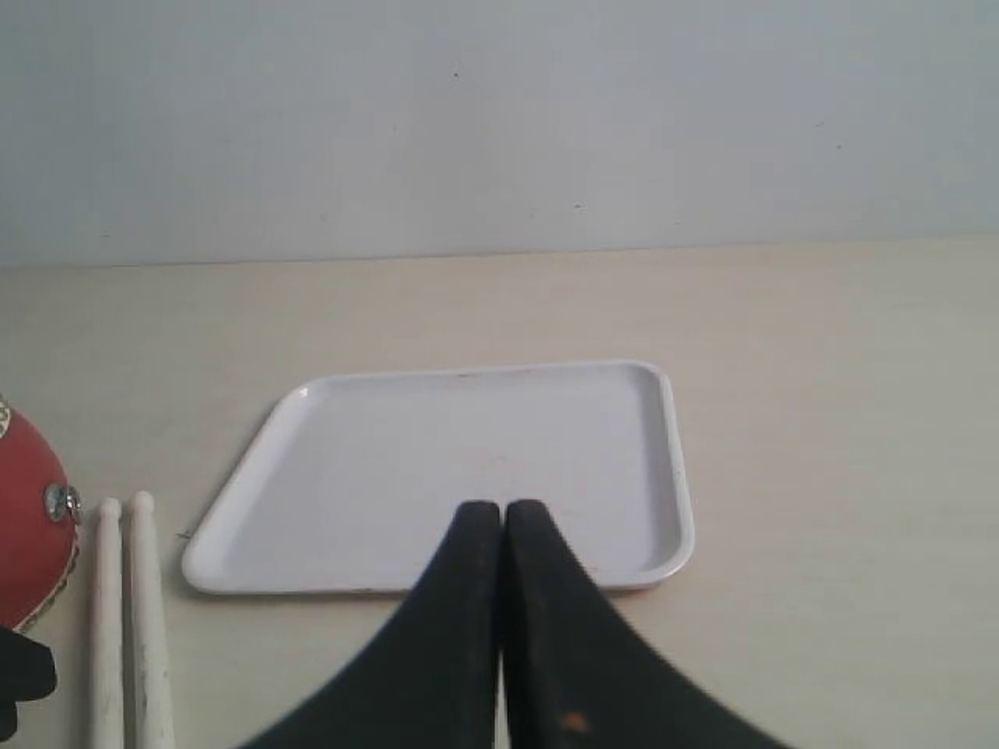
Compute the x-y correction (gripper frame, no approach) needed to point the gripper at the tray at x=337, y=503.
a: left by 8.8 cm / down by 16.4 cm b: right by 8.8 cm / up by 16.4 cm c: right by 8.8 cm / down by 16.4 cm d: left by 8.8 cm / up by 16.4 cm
a
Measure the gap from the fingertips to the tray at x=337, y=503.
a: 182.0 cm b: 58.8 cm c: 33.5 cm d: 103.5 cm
c
